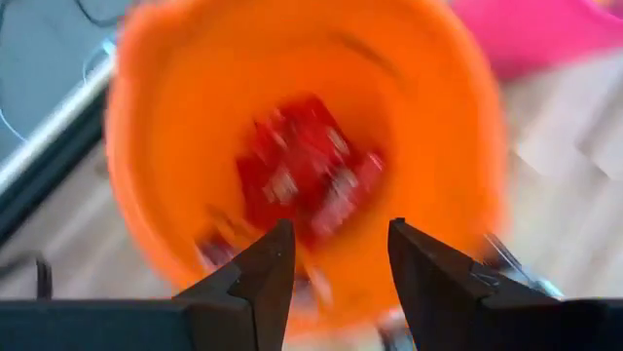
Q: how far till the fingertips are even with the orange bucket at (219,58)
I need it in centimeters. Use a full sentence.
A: The remaining forward travel before the fingers are even with the orange bucket at (219,58) is 9.0 cm.
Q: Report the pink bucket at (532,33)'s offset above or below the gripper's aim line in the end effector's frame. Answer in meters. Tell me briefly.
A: Move the gripper 0.076 m up.
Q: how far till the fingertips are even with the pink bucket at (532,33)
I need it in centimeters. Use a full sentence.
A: The remaining forward travel before the fingers are even with the pink bucket at (532,33) is 14.1 cm.
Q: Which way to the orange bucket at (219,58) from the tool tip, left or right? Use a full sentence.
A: In the photo, the orange bucket at (219,58) is found to the left of the gripper.
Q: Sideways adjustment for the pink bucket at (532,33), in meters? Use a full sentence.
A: Seen from the wrist camera, the pink bucket at (532,33) is offset from the fingertips by 0.140 m right.
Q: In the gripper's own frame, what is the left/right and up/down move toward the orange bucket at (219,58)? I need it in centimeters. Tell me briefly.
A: Move the gripper 6.3 cm left and 5.9 cm up.
